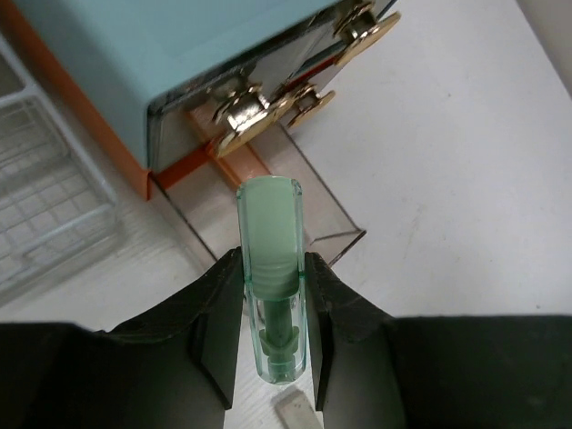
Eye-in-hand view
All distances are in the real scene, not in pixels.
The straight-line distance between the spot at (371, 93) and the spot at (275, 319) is 247 millimeters.
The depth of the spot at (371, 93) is 318 millimeters.
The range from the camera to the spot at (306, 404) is 248 millimeters.
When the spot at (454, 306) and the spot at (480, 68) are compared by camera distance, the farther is the spot at (480, 68).
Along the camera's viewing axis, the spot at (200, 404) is 70 millimeters out.
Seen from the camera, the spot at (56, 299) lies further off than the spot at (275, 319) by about 70 millimeters.
